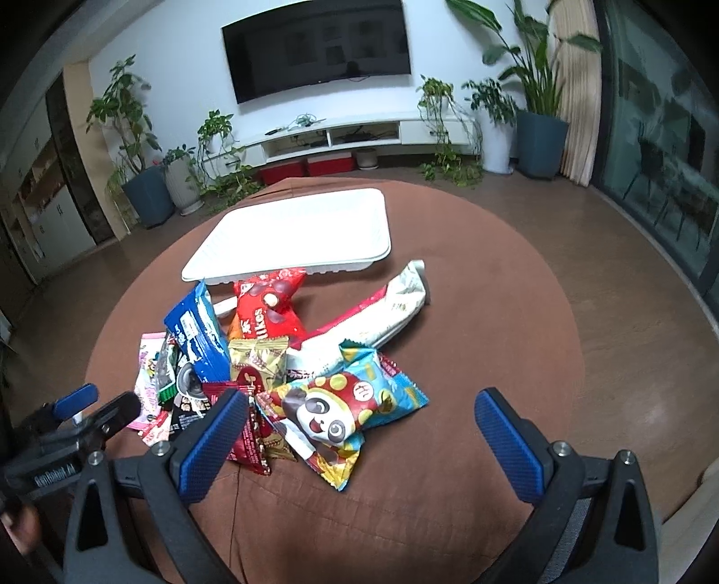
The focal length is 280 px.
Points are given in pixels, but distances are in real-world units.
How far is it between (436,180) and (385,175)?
0.352 metres

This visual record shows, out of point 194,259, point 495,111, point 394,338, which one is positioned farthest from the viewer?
point 495,111

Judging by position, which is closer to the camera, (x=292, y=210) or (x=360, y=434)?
(x=360, y=434)

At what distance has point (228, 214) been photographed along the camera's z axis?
1.348ft

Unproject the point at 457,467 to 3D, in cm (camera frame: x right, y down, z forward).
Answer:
(6.4, 10.4, 15.3)

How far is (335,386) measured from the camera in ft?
0.509

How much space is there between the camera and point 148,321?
0.305 meters

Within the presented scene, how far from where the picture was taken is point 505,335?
0.721 feet

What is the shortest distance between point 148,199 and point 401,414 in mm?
2369

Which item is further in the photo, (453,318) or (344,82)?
(344,82)

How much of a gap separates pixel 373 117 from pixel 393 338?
1840mm

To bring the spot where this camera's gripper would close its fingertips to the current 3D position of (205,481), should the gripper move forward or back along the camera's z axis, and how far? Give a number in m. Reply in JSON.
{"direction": "back", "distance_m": 0.066}

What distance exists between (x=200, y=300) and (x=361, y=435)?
16.4 cm

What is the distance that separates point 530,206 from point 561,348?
5.063 feet

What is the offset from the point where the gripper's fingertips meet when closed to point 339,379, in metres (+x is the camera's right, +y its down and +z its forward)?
(-0.014, 0.003, 0.027)

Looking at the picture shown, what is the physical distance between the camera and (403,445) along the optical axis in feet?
0.560

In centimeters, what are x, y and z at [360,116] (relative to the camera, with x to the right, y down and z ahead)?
(-0.4, -135.0, 155.8)

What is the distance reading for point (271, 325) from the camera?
21.5cm

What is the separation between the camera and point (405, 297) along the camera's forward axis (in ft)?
0.750

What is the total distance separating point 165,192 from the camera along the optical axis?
163.3 cm

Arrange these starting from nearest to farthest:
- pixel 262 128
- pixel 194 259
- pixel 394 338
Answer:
pixel 394 338, pixel 194 259, pixel 262 128

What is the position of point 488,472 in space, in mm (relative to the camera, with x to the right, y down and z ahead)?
(85, 107, 146)

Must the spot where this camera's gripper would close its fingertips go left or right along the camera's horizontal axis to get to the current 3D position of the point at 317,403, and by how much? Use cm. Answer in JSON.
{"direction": "left", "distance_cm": 2.6}

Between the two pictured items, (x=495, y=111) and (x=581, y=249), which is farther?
(x=495, y=111)

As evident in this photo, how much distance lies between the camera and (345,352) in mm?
174

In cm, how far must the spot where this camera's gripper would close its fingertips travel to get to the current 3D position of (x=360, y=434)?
5.4

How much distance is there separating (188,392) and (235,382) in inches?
2.64
